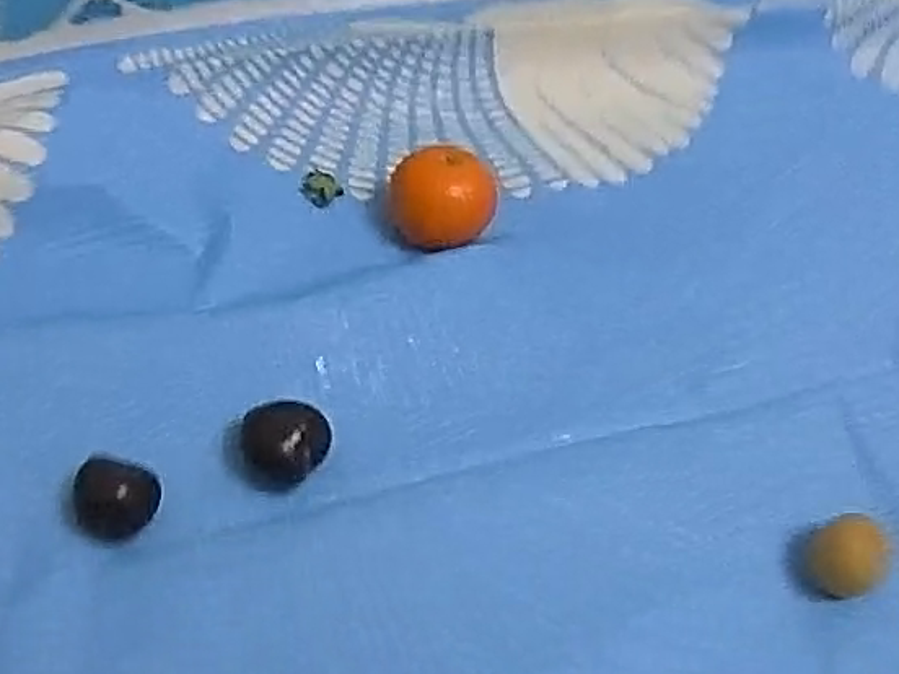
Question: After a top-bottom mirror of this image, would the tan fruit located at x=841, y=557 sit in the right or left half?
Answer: right

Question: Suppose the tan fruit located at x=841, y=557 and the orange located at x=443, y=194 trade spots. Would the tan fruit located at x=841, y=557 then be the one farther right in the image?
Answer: no

